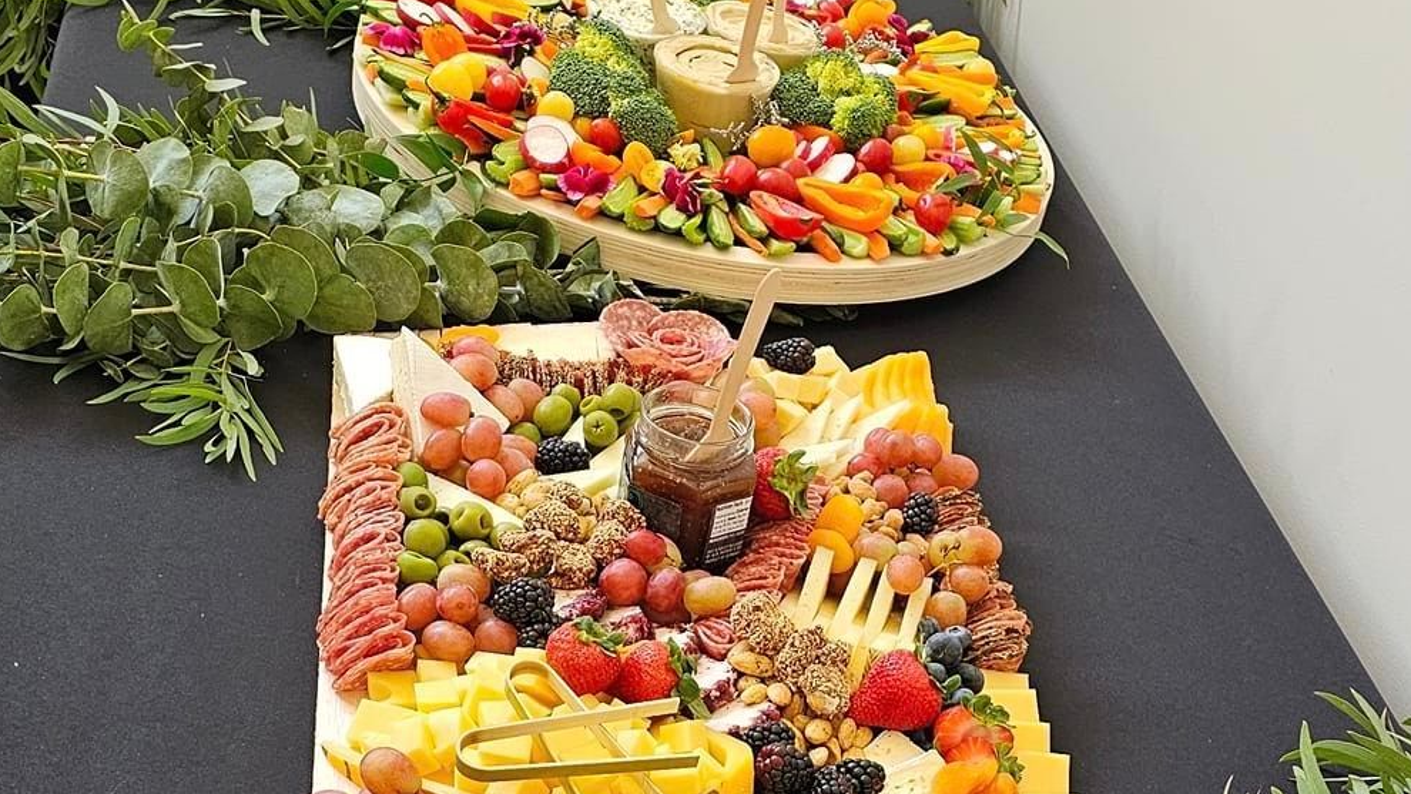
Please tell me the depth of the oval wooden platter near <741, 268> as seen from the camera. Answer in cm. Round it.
154 centimetres
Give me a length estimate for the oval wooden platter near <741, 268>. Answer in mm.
418 millimetres
